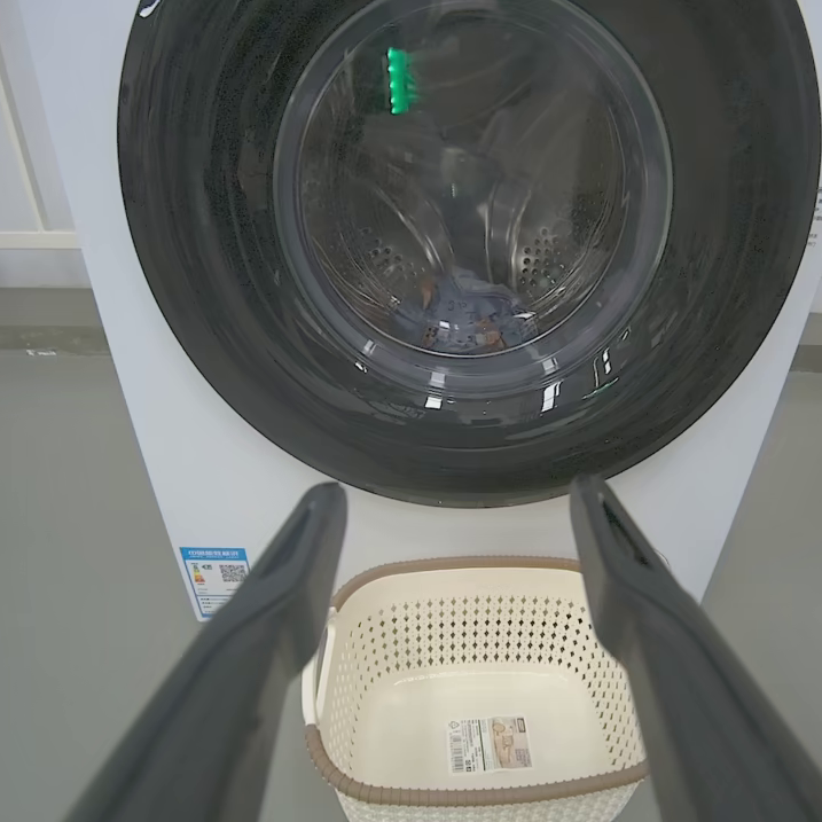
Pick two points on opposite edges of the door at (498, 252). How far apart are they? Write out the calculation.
Actual span ≈ 45.0 cm
Edges: (137, 252), (804, 252)
Apparent span = 804 - 137 = 667 px
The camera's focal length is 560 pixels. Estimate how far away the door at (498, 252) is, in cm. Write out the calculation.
Distance = focal length × actual span / apparent span = 560 × 45.0 / 667 = 37.8 cm
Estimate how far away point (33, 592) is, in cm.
63.1
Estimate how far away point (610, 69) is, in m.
0.355
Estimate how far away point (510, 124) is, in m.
0.390
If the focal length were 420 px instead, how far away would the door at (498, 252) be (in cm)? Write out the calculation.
Distance = focal length × actual span / apparent span = 420 × 45.0 / 667 = 28.3 cm
